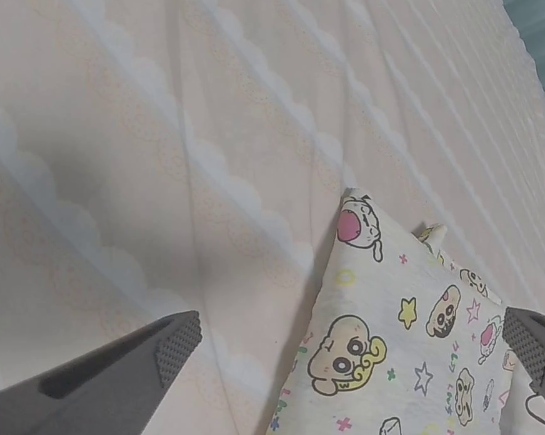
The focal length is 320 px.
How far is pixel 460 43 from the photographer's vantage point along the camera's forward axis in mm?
438

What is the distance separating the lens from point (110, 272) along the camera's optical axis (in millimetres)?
150

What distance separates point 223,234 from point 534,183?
2.366 ft

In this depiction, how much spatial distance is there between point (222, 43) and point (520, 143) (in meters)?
0.658

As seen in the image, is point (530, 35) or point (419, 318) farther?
point (530, 35)

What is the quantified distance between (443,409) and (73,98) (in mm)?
313

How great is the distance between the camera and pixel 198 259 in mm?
176

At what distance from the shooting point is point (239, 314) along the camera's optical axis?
0.184 m

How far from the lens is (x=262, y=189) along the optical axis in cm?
20.4

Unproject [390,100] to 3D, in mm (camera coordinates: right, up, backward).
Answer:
(115, 116, -291)

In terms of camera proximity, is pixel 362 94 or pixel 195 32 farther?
pixel 362 94

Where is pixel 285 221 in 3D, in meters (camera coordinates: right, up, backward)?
(0.008, -0.003, -0.210)

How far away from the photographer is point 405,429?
17.9cm

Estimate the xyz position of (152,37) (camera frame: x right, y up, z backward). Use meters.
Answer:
(-0.075, 0.102, -0.172)

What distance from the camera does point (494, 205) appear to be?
1.343ft

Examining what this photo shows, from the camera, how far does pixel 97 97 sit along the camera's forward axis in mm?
154

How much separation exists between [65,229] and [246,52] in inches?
6.13

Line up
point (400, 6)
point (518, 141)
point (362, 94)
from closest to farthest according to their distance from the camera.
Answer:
point (362, 94) → point (400, 6) → point (518, 141)

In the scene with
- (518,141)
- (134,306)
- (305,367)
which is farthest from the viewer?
(518,141)

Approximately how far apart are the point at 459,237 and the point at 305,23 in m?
0.285

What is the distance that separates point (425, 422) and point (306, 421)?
0.319 feet

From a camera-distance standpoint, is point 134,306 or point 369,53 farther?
point 369,53

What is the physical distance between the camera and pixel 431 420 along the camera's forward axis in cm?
19.9
